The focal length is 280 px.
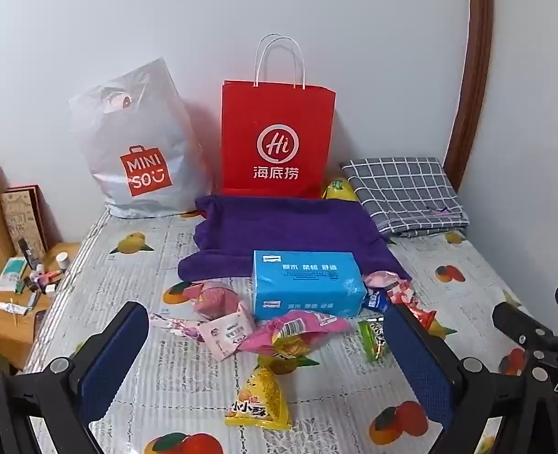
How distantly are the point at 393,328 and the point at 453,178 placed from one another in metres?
0.864

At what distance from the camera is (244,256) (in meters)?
0.447

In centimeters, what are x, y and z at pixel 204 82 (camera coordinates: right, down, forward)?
(-16.2, -32.0, 55.1)

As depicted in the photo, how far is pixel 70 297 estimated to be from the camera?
0.352 m

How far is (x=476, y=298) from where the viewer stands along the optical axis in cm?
43.9

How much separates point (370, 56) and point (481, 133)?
16.20 inches

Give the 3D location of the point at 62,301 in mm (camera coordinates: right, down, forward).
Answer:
(-342, 120, 342)

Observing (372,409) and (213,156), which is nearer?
(372,409)

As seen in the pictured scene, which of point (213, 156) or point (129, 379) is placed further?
point (213, 156)

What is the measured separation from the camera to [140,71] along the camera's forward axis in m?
0.373

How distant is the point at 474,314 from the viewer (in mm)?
405

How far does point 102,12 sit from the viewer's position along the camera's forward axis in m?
0.397

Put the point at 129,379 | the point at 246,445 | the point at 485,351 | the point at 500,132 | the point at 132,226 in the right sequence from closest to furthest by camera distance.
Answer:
the point at 246,445 < the point at 129,379 < the point at 485,351 < the point at 132,226 < the point at 500,132

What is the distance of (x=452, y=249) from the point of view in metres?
0.571

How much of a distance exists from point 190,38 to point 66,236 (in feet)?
2.238

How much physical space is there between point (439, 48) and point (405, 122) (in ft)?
0.807

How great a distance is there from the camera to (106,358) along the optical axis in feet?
0.225

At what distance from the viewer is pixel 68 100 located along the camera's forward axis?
495 millimetres

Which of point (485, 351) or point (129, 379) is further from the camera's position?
point (485, 351)

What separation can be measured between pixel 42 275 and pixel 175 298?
20.47 inches

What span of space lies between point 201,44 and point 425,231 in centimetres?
65.9

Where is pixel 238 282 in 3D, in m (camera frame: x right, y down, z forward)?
(-0.064, 0.088, 0.442)

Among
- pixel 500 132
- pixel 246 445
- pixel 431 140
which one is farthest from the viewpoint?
pixel 431 140
